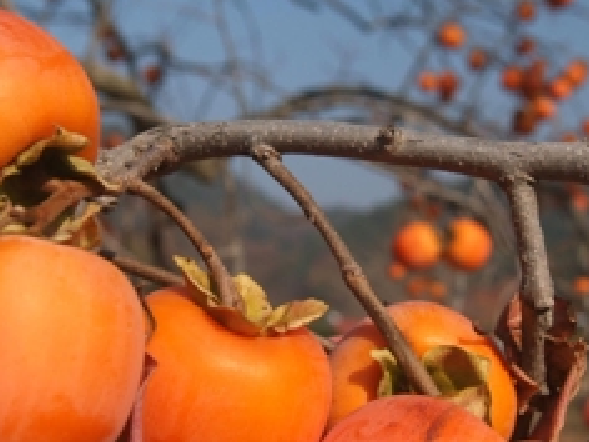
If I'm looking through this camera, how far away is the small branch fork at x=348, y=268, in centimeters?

35

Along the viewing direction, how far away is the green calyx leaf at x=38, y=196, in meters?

0.33

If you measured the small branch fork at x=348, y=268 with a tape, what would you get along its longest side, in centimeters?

8

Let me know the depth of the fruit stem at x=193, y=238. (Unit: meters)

0.35

